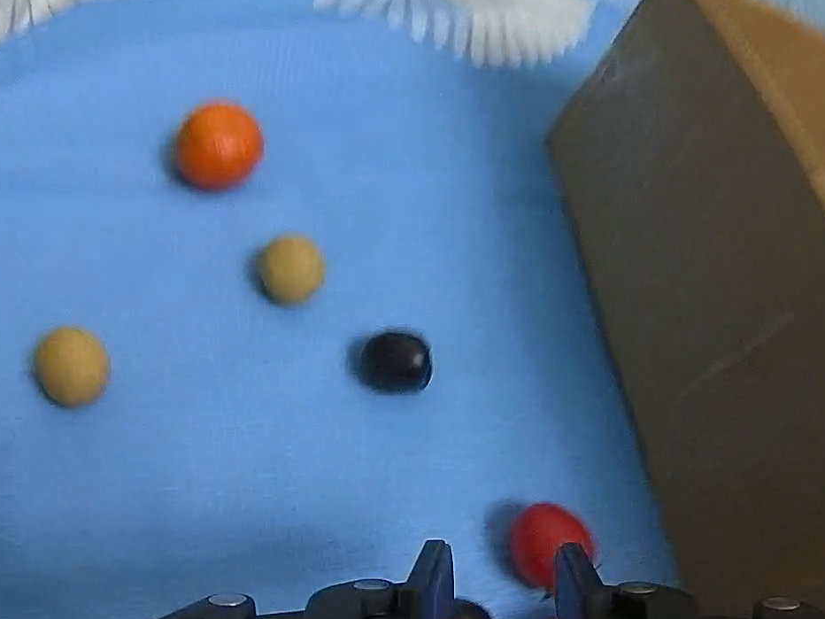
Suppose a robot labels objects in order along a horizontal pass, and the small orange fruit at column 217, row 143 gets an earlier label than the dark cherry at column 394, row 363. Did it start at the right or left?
Left
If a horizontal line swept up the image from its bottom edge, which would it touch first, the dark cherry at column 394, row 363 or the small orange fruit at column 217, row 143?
The dark cherry
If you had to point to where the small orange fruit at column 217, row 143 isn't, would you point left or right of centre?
Right
